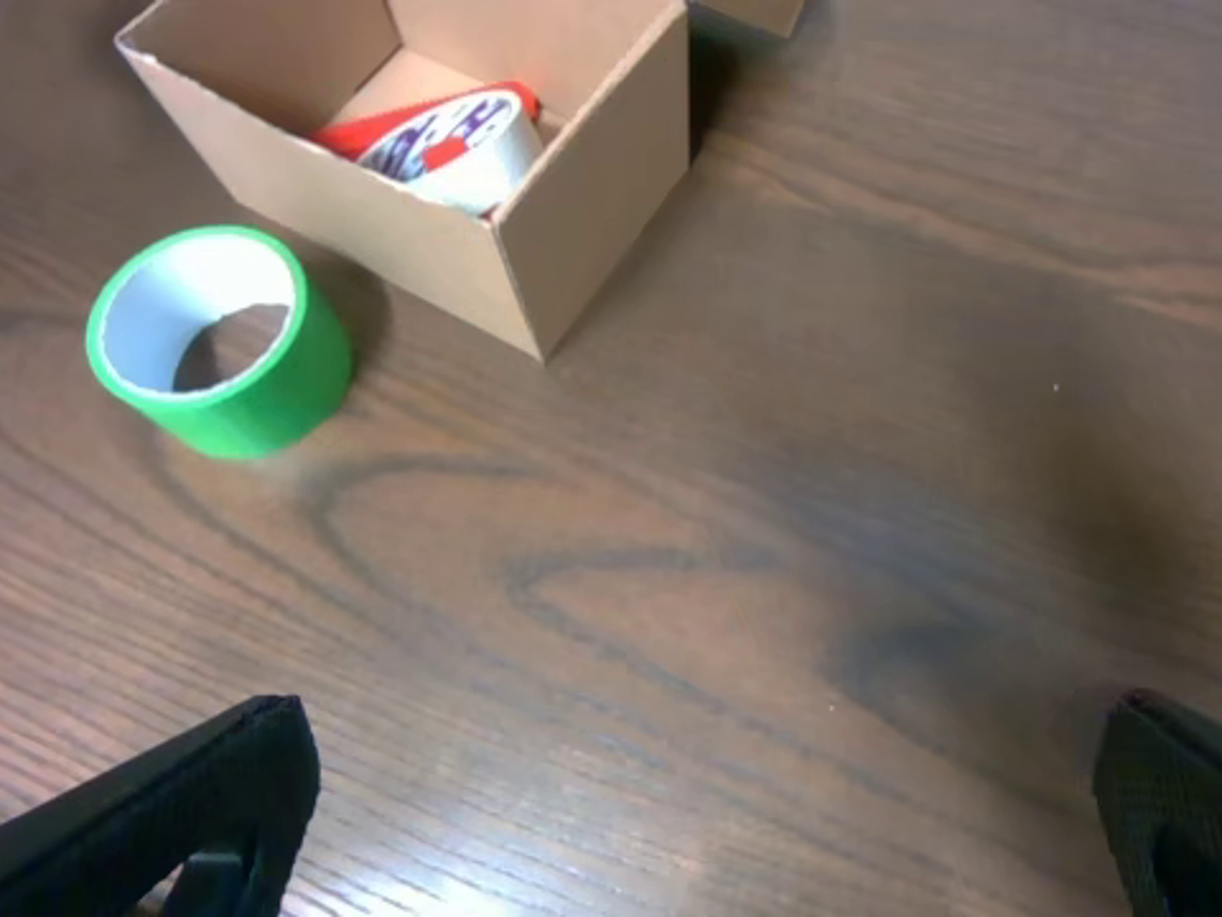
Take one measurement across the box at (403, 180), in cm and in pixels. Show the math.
Actual size ≈ 22.0 cm
Opposite edges: (220, 180), (678, 180)
Size in pixels = 678 − 220 = 458 px
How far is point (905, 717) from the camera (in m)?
0.318
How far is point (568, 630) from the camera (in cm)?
33.1
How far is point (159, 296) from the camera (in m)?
0.358
